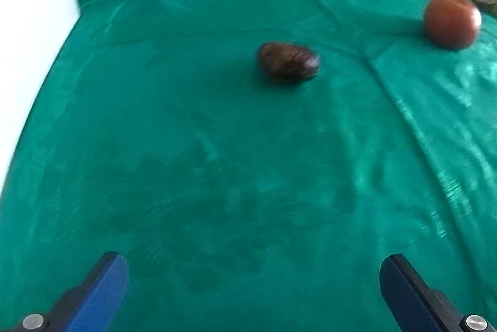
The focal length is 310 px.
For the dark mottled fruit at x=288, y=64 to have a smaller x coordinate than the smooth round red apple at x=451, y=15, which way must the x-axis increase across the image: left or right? right
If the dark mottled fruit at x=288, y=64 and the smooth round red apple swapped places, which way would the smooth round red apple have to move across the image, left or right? left
